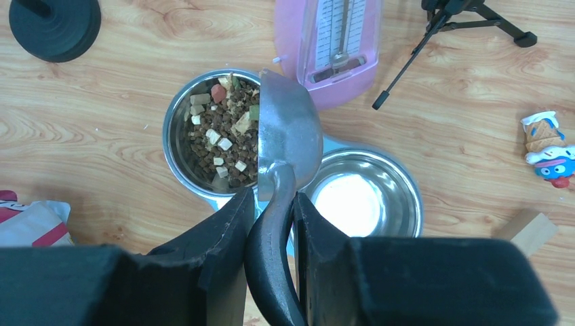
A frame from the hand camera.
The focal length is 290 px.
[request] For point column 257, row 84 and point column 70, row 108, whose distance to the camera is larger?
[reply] Point column 70, row 108
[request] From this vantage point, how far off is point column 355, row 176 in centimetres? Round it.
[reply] 32 centimeters
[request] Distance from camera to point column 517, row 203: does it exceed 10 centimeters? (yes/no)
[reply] Yes
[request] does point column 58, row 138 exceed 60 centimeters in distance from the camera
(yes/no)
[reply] No
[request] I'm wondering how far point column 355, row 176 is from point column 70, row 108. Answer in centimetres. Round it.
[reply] 36 centimeters
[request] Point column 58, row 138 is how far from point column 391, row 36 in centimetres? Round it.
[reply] 43 centimeters
